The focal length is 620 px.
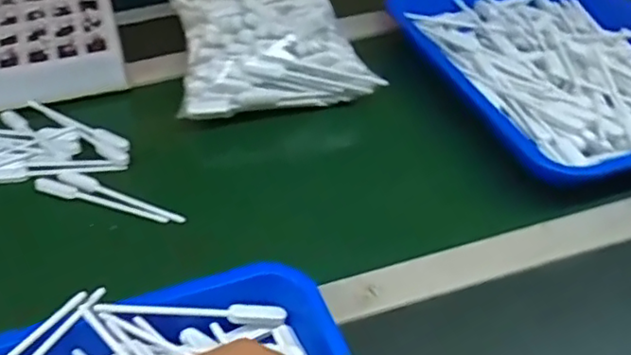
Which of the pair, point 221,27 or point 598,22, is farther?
point 598,22

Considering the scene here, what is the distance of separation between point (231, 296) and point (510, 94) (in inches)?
14.89

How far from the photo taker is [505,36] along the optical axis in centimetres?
76.6

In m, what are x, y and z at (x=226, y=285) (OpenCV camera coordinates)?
(-0.069, 0.083, 0.467)

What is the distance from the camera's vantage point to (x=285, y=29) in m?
0.66

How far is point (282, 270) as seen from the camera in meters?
0.47

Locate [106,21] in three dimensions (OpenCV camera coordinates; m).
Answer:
(-0.257, -0.191, 0.746)

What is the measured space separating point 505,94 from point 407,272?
0.24 meters

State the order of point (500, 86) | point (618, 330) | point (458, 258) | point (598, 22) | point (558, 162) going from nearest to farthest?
point (618, 330) → point (458, 258) → point (558, 162) → point (500, 86) → point (598, 22)

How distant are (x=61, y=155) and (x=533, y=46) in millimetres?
534

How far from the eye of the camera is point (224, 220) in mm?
707

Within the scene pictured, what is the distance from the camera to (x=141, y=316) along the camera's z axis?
0.44 m

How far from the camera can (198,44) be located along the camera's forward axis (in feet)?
2.23

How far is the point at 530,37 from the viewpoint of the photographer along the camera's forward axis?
0.76 meters

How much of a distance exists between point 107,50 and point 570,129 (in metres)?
0.50

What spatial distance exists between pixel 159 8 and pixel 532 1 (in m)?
0.48

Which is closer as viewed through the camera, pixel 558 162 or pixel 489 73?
pixel 558 162

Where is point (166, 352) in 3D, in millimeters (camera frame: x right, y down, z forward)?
(-106, 125, 423)

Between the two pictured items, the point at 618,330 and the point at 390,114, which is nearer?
the point at 618,330

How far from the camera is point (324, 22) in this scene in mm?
727

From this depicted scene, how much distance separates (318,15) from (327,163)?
0.553 feet

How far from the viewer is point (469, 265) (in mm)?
547

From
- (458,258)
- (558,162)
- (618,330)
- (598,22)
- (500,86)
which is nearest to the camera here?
(618,330)
